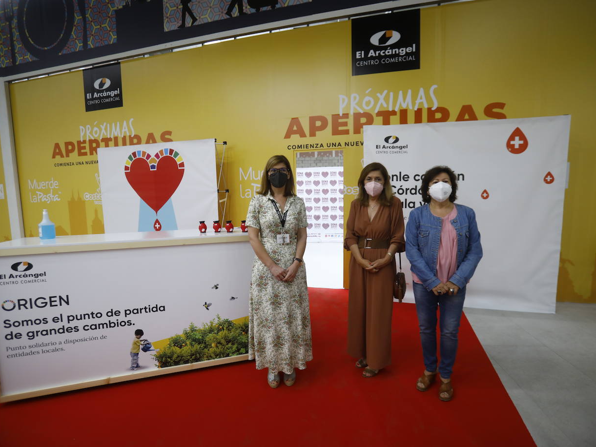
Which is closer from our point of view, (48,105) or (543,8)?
(543,8)

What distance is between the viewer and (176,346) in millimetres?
2316

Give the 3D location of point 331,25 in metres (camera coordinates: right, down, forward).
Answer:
(0.45, -2.62, 3.91)

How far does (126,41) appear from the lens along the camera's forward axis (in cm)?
481

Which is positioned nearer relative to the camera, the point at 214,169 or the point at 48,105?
the point at 214,169

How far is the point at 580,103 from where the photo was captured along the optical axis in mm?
3247

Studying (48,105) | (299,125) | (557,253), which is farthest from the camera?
(48,105)

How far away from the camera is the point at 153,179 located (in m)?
4.60

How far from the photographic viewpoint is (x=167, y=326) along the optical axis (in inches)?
90.0

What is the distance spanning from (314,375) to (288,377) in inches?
8.5

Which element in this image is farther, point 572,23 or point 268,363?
point 572,23

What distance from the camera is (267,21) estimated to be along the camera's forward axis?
410cm

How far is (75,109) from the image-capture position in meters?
5.40

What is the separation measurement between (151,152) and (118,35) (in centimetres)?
203

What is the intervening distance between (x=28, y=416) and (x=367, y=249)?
2417 mm

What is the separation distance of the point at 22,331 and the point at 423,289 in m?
2.63

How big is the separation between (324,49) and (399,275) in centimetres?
331

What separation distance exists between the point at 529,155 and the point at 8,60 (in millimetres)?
8454

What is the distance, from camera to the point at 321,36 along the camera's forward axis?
3961 mm

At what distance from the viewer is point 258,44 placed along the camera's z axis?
4.25 meters

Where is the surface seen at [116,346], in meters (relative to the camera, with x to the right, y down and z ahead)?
(-1.29, 0.88, 2.20)

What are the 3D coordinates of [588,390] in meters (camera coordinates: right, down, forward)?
(2.00, 1.15, 1.95)

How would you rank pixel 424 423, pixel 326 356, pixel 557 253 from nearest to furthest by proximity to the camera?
pixel 424 423 → pixel 326 356 → pixel 557 253
